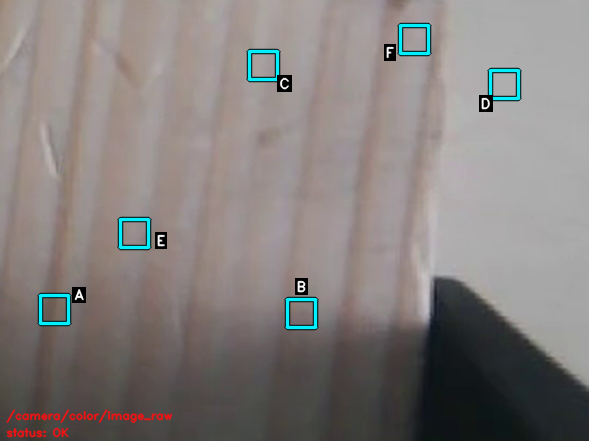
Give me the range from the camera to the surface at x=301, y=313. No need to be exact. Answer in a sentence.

It's 10 cm away.

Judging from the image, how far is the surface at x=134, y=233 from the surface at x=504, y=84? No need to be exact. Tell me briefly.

approx 21 cm

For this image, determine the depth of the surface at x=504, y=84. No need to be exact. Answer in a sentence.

That's 30 cm.

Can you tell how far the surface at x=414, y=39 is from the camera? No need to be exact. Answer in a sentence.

It's roughly 10 cm from the lens.

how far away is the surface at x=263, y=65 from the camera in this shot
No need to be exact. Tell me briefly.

Close to 10 cm.

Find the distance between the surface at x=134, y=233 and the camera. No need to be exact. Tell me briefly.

10 cm or so.

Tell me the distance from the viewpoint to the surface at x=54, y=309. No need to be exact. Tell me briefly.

Maybe 10 cm.

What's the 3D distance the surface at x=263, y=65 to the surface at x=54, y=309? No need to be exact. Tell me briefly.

roughly 3 cm

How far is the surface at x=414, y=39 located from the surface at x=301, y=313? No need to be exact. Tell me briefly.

3 cm or so.

